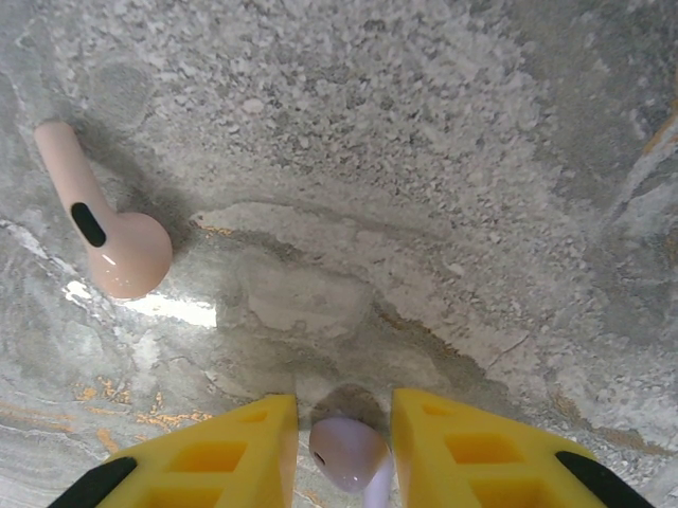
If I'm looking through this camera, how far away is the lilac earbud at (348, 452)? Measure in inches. 3.5 inches
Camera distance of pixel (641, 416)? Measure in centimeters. 9.3 centimeters
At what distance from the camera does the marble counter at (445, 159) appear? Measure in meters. 0.074 meters
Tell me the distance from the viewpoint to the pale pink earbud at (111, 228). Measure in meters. 0.067 meters
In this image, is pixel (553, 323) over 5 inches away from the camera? no
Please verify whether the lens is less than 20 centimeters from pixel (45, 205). yes
